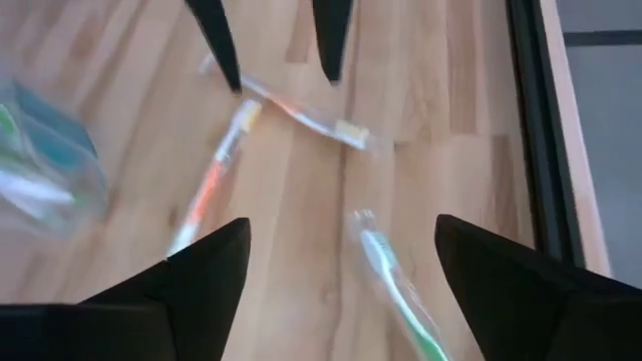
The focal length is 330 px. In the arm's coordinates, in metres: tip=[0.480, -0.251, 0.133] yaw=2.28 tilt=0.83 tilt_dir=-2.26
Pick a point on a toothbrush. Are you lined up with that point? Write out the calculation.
Toothbrush: pixel (415, 322)
Going straight down, the gripper lands at: (369, 290)
Error right in the picture ~ 0.028 m
Error up in the picture ~ -0.021 m
Picture right, in the arm's axes = (cos(yaw), sin(yaw)) = (cos(2.28), sin(2.28)) = (-0.651, 0.759)
Picture up, in the arm's axes = (-sin(yaw), cos(yaw)) = (-0.759, -0.651)
Move = error right * picture right + error up * picture up = 0.028 * (-0.651, 0.759) + (-0.021) * (-0.759, -0.651) = (-0.002, 0.035) m
Target = tip + move = (0.480, -0.251) + (-0.002, 0.035) = (0.478, -0.216) m
Length of the move = sqrt((-0.002)**2 + 0.035**2) = 0.035 m
Lined up (within 0.02 m)? 0.035 >= 0.02, so no
